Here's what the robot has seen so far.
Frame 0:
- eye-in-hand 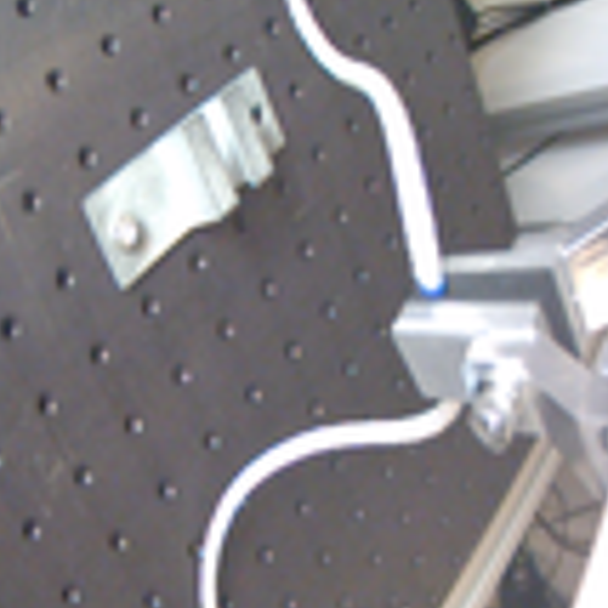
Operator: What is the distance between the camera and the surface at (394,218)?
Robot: approx. 0.312 metres
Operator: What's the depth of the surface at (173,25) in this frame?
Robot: approx. 0.234 metres
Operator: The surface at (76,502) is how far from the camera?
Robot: approx. 0.211 metres
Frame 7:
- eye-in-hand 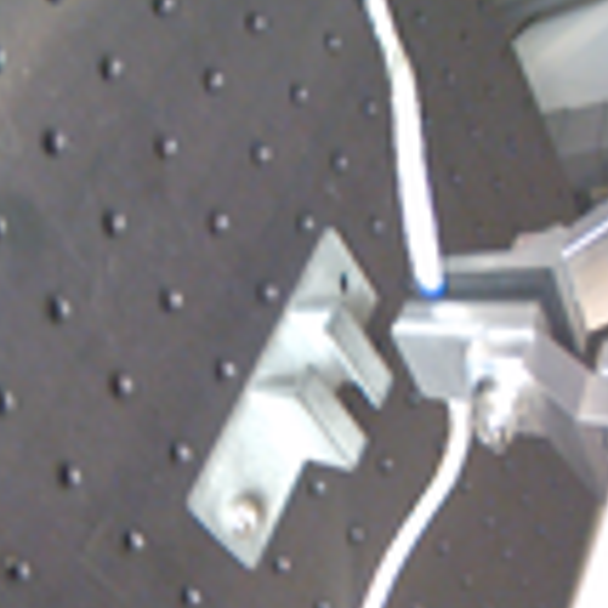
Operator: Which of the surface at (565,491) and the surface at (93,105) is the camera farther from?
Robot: the surface at (565,491)
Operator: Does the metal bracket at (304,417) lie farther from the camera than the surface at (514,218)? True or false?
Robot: false
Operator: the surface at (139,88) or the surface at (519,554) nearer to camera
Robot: the surface at (139,88)
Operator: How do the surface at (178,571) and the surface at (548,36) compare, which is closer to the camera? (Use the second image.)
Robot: the surface at (178,571)
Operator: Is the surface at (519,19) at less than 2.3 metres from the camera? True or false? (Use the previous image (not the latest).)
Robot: true
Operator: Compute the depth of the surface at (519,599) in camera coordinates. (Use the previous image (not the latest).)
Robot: approx. 0.448 metres
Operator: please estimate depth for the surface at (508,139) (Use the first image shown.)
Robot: approx. 1.107 metres
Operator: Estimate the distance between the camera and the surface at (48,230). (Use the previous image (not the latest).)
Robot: approx. 0.205 metres
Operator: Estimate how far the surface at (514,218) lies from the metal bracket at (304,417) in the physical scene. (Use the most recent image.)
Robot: approx. 0.171 metres
